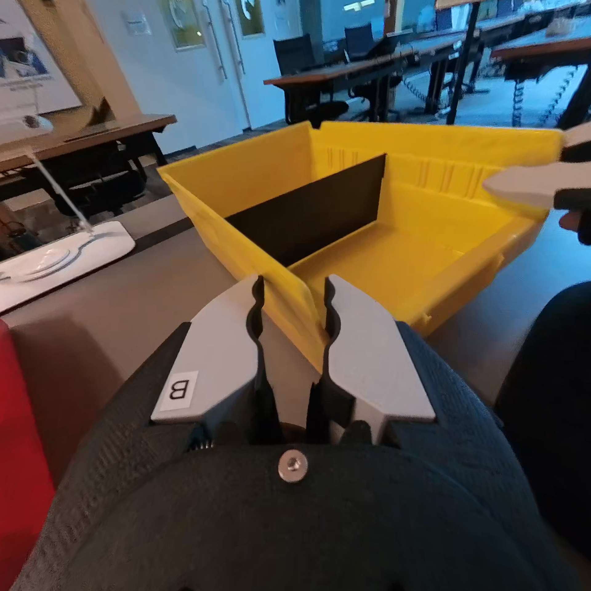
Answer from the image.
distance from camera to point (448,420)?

The camera is 2.4 inches from point (448,420).

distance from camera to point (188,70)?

The camera is 141.9 inches from point (188,70).

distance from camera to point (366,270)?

The camera is 9.8 inches from point (366,270).

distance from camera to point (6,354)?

The camera is 8.5 inches from point (6,354).

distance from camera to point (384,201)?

The camera is 11.4 inches from point (384,201).

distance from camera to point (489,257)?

The camera is 6.0 inches from point (489,257).

